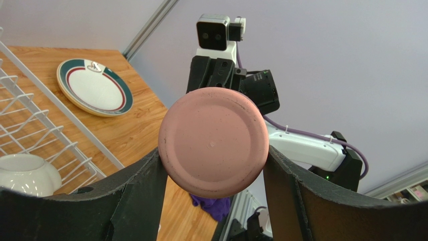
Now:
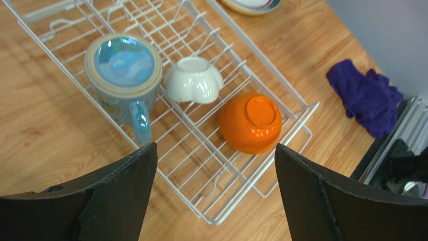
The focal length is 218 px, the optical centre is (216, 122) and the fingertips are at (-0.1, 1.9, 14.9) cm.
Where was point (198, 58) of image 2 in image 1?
[30, 155]
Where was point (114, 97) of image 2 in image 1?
out of view
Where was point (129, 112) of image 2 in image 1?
out of view
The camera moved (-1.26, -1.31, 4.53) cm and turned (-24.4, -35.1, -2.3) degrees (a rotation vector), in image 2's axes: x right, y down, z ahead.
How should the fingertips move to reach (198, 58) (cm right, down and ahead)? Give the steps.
Same point in image 1: (30, 155)
Lens distortion: small
With the camera's turn undone = (30, 155) rotated by (24.4, 35.1, 2.3) degrees = (195, 57)
Parallax in x = 195 − 198 = -3 px, too small to triangulate
Depth ≈ 35.4 cm
Right of the camera ≈ -3.1 cm
Down from the camera ≈ -10.4 cm
From the fingertips = (right, down, depth) − fingertips = (-3.1, -10.4, 35.4) − (-0.1, 1.9, 14.9) = (-3.0, -12.3, 20.5) cm
Between the fingers? no
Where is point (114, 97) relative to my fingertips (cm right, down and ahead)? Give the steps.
Same point in image 1: out of view, so can't triangulate
Depth ≈ 23.6 cm
Right of the camera ≈ -11.2 cm
Down from the camera ≈ -2.7 cm
From the fingertips = (right, down, depth) − fingertips = (-11.2, -2.7, 23.6) − (-0.1, 1.9, 14.9) = (-11.1, -4.6, 8.7) cm
Between the fingers? no
